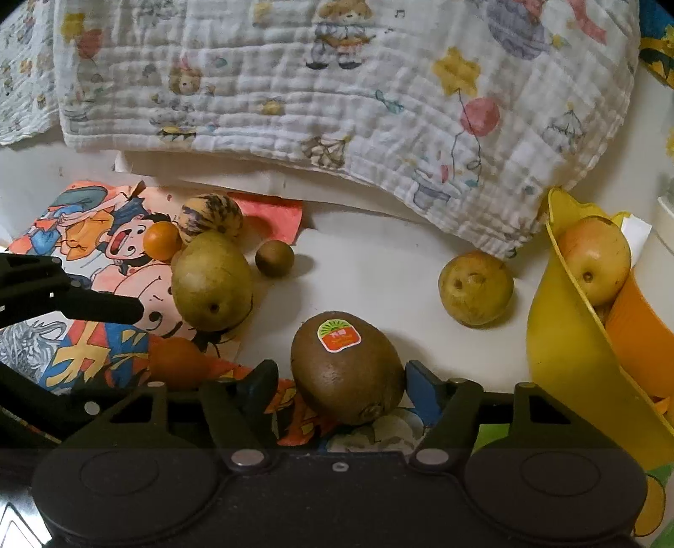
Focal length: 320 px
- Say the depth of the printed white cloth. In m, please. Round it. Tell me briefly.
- 0.17 m, roughly.
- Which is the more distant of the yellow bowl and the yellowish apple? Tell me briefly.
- the yellowish apple
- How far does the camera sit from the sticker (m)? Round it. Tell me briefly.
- Roughly 0.14 m from the viewpoint.
